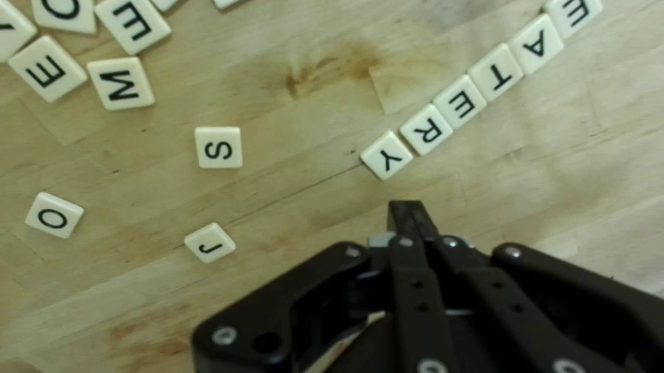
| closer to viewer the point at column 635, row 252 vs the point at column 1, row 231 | The point at column 1, row 231. |
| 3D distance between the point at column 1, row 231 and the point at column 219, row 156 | 11.1cm. |
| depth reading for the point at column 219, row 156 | 16.8cm. |
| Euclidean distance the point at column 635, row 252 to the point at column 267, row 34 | 26.1cm. |
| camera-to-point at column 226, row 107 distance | 16.1cm. |
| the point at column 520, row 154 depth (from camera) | 19.4cm. |
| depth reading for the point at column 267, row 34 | 14.8cm. |
